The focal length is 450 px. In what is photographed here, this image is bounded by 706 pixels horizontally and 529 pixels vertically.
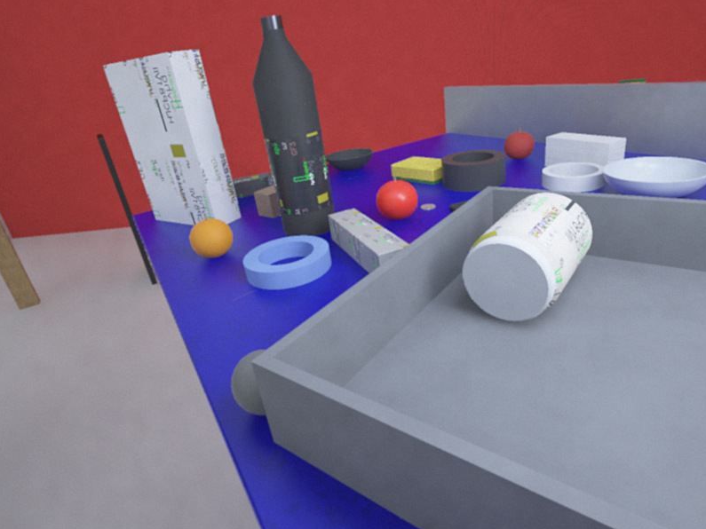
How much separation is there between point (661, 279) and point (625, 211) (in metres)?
0.078

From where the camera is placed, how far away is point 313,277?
0.566 metres

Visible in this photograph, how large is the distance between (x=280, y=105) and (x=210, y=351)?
35.5 centimetres

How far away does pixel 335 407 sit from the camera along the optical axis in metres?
0.260

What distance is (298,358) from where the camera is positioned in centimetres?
32.4

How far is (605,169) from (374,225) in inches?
15.22

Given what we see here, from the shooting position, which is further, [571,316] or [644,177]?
[644,177]

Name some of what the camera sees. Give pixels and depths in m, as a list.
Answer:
- bowl (349, 162): 1.029 m
- bottle (292, 133): 0.638 m
- jar (527, 256): 0.379 m

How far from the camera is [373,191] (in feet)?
2.906

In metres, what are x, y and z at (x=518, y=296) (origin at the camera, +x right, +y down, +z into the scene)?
(0.148, 0.028, 0.400)

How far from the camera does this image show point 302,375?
0.281 meters

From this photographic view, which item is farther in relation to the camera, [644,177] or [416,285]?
[644,177]

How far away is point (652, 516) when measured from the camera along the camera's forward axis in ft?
0.803

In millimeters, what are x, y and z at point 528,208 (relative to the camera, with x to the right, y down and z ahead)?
(174, -56, 441)

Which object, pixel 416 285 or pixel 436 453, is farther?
pixel 416 285

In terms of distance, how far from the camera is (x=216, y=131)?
77.5cm

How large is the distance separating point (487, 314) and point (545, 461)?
0.175 metres

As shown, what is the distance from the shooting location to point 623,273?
474 mm
